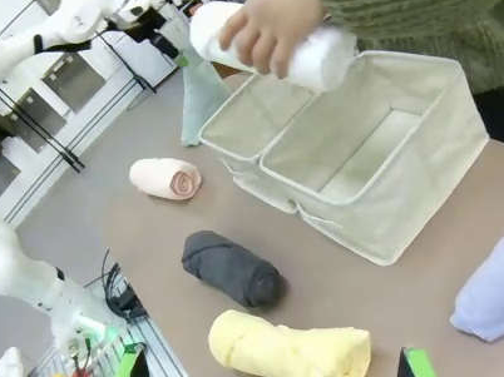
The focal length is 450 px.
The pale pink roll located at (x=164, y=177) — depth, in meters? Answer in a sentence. The z-distance from the camera to the pale pink roll located at (x=164, y=177) is 0.973 meters.
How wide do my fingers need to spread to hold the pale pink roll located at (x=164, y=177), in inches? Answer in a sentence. The pale pink roll located at (x=164, y=177) measures 3.5 inches across.
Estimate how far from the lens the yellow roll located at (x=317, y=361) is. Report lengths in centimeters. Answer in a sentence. Along the camera's viewing axis, the yellow roll located at (x=317, y=361) is 50.5 centimeters out.
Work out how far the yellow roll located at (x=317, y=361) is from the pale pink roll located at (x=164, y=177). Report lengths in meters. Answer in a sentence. The estimated distance from the pale pink roll located at (x=164, y=177) to the yellow roll located at (x=317, y=361) is 0.610 meters.
